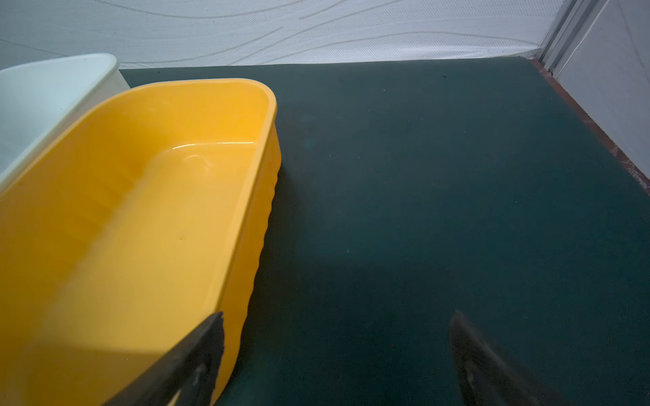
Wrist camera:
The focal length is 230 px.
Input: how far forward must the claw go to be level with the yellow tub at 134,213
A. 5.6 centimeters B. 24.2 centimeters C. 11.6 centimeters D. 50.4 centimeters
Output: C
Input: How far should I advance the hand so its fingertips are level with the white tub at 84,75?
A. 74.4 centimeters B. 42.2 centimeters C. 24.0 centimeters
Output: C
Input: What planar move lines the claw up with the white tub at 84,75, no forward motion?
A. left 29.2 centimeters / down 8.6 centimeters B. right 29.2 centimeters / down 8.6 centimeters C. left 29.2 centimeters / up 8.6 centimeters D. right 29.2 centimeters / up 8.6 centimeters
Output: C
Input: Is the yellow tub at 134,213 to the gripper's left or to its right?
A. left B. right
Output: A
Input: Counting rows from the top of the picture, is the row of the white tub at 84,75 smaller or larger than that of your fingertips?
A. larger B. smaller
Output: B
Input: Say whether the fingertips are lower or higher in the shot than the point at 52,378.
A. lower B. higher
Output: B
